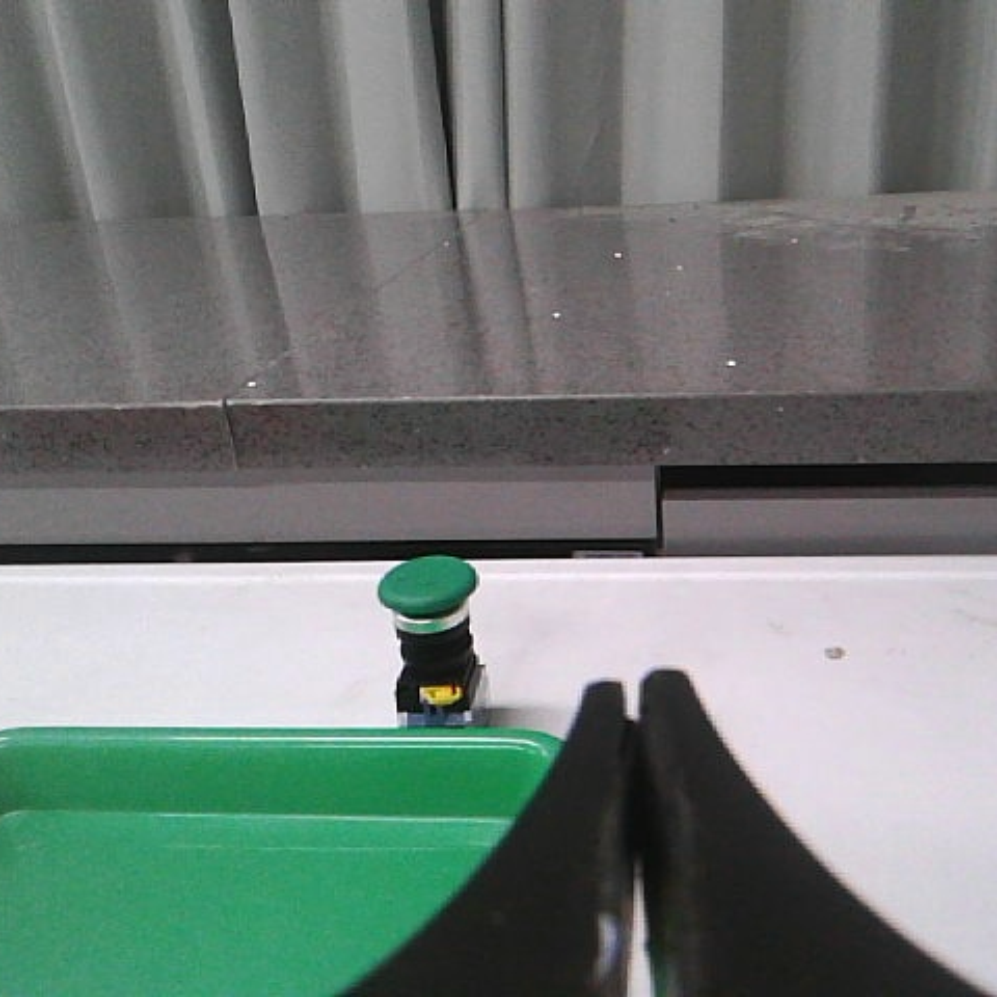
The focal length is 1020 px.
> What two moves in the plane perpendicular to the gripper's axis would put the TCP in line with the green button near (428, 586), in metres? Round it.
It's 0.08 metres to the left and 0.11 metres down.
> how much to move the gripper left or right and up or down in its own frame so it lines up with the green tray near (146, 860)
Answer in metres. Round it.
Aligning the claw with the green tray near (146, 860) in gripper coordinates takes 0.18 metres to the left and 0.19 metres down.
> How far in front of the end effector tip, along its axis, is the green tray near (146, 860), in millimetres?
Around 201 millimetres to go.
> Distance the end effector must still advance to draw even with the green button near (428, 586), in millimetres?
About 253 millimetres, forward only.
